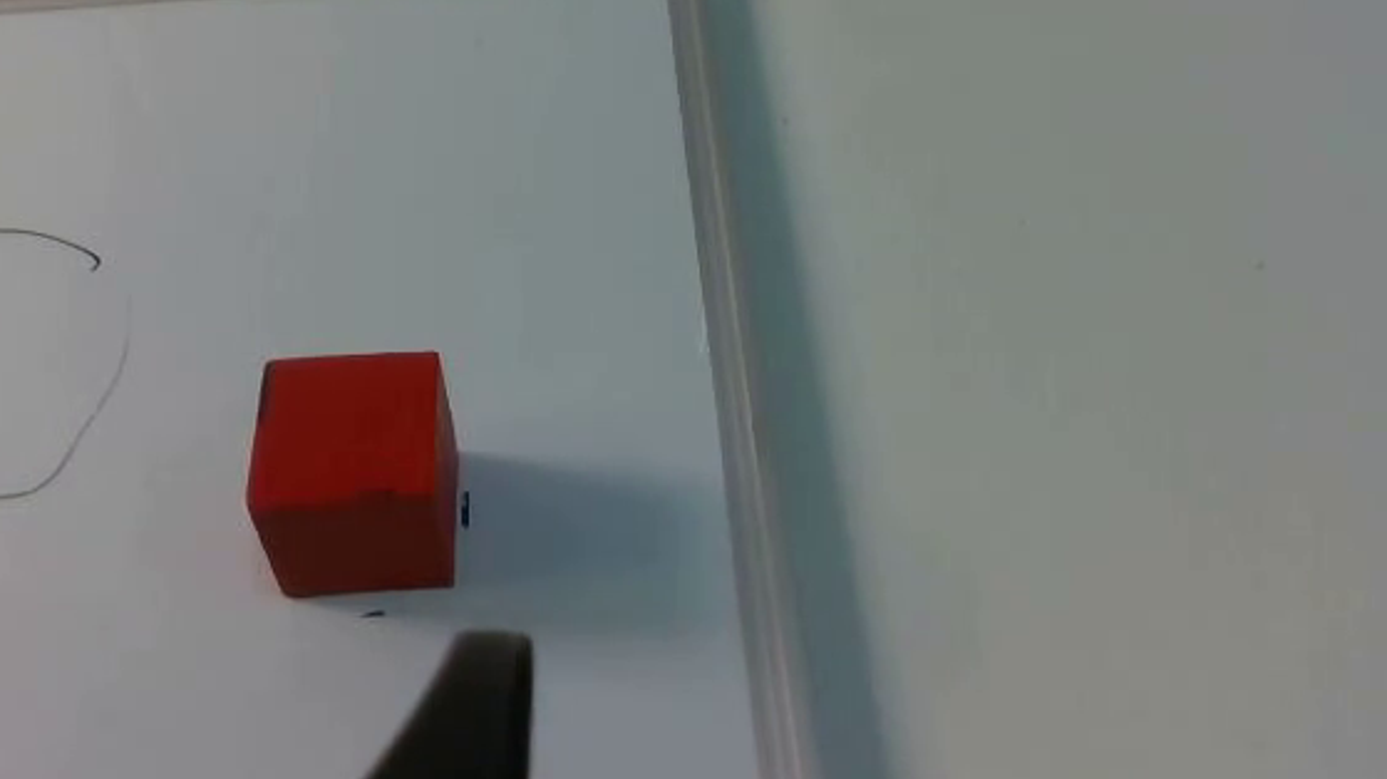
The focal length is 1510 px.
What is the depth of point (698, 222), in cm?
52.5
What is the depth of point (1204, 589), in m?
0.425
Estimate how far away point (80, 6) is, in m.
0.629
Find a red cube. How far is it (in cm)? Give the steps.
Location: (353, 447)
Endpoints: (346, 358), (357, 591)
Size in the image = √((357 - 346)² + (591 - 358)²) = 233 px
Physical size ≈ 6.6 cm
Depth = focal length · physical size / size in the image = 1510 · 6.6 / 233 = 42.8 cm
